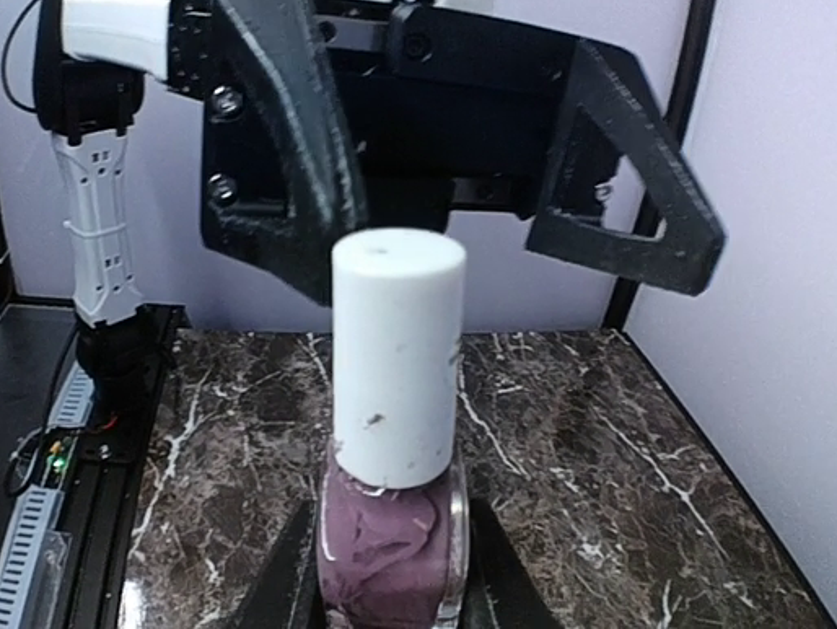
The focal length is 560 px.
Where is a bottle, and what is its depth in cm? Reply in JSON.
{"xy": [394, 499], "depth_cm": 6.8}
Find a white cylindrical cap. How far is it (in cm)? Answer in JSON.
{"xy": [398, 279], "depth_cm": 5.9}
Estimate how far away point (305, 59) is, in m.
0.10
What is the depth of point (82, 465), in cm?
50.4
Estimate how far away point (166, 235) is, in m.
0.76
